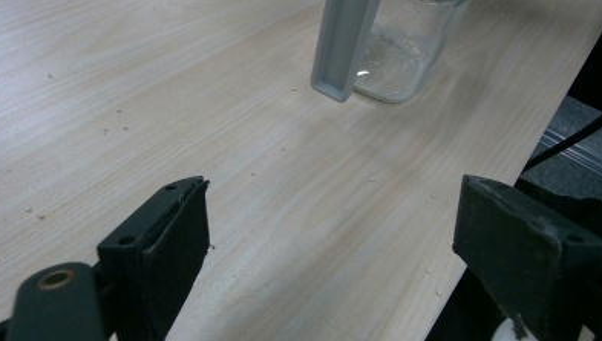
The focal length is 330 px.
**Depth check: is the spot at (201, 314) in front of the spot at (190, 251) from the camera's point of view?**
nope

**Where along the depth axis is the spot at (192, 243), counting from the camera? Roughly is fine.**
85mm

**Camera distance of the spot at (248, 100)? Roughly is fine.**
194mm

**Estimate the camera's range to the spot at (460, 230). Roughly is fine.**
95mm

